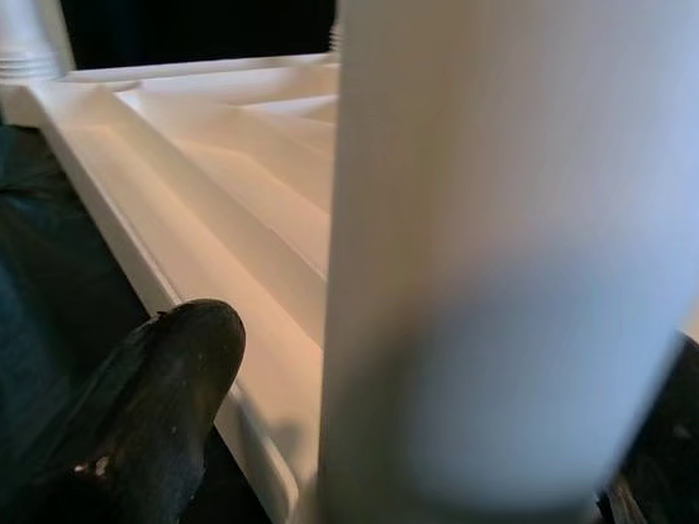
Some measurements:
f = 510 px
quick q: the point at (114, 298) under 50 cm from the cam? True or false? True
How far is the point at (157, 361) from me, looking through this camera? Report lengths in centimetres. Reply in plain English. Depth: 7.1 cm.
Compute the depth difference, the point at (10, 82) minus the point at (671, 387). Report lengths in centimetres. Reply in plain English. About 32.2 cm further away.
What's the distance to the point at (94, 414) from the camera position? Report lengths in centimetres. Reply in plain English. It's 6.2 cm away.
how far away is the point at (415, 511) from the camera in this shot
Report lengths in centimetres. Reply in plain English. Looks like 6.3 cm.
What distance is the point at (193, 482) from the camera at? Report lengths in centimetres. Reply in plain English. The camera is 7.3 cm from the point at (193, 482).
